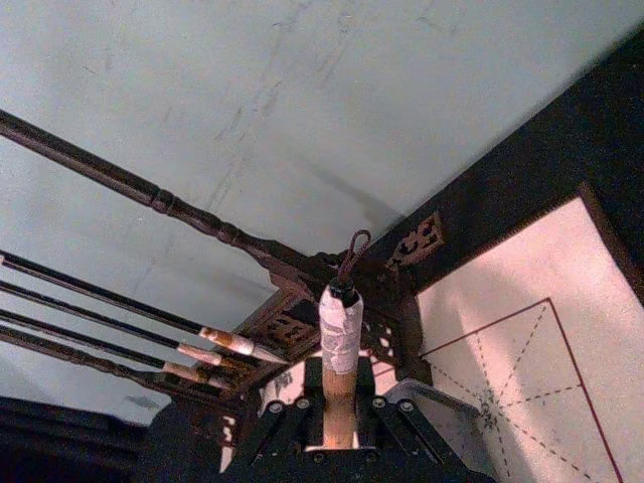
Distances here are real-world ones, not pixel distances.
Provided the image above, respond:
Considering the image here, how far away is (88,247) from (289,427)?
0.42m

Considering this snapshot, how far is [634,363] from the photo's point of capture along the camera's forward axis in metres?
0.18

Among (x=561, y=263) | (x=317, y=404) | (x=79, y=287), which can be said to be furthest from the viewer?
(x=79, y=287)

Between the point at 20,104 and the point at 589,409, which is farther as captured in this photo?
the point at 20,104

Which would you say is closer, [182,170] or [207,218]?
[207,218]

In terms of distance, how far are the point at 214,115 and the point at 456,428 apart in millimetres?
278

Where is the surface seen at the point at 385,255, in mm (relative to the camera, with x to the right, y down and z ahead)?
(64, 13, 387)

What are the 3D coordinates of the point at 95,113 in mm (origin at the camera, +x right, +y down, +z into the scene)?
(-183, -105, 321)

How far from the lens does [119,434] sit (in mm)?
939

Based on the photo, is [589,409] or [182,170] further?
[182,170]

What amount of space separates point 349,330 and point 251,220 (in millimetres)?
291

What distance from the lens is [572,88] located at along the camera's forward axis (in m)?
0.28

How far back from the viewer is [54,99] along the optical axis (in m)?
0.31

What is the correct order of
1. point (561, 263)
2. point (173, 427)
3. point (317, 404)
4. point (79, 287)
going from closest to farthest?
point (317, 404)
point (561, 263)
point (79, 287)
point (173, 427)

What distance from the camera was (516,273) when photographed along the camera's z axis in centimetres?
24.9

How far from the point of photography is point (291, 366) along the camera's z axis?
44.2cm

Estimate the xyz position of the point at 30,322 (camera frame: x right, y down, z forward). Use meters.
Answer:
(-0.230, 0.064, 0.313)

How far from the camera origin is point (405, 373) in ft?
0.86

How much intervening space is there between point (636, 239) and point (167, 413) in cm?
86.3

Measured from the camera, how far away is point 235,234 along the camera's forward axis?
241mm

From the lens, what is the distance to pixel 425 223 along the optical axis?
1.140ft

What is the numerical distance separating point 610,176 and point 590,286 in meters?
0.07

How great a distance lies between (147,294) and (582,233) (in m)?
0.49
